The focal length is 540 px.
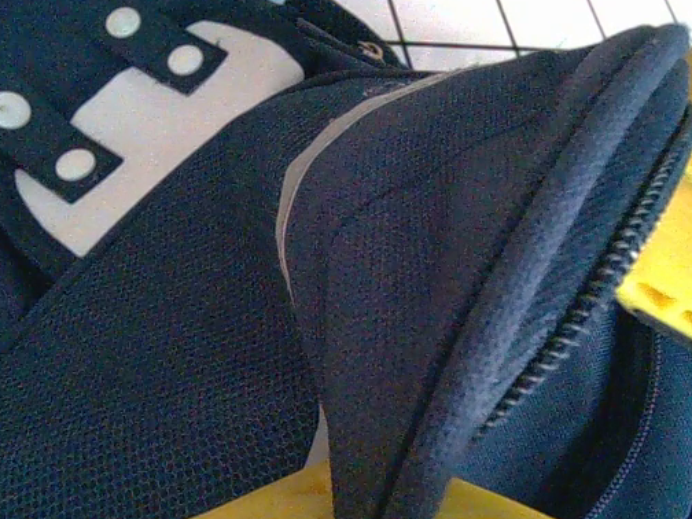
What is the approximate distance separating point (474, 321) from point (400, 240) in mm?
23

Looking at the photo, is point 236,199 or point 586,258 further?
point 236,199

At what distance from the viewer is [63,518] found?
0.437 ft

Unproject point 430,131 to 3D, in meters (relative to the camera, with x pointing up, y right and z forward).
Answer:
(0.022, 0.014, 0.093)

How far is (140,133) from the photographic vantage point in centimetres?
21.3

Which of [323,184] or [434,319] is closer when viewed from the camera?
[434,319]

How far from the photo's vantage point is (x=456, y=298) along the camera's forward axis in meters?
0.068

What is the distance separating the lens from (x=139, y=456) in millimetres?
137

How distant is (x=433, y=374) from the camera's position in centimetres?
6.5

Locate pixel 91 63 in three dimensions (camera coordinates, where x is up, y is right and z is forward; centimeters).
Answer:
(8.0, -10.5, 22.7)

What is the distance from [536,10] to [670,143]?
0.447m

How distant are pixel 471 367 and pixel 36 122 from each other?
0.212 metres

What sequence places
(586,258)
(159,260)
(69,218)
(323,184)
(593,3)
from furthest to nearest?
(593,3)
(69,218)
(159,260)
(323,184)
(586,258)

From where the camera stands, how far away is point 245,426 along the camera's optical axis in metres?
0.135

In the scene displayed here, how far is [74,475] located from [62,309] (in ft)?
0.176

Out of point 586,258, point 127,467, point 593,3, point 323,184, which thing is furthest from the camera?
point 593,3

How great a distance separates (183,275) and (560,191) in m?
0.126

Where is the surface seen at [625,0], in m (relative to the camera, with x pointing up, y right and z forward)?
(0.236, 0.256, 0.504)

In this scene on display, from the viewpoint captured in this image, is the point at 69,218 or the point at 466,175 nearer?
the point at 466,175

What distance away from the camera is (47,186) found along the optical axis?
20.4 centimetres

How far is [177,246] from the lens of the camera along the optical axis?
0.567 feet

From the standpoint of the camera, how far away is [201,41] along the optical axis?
22.8 centimetres
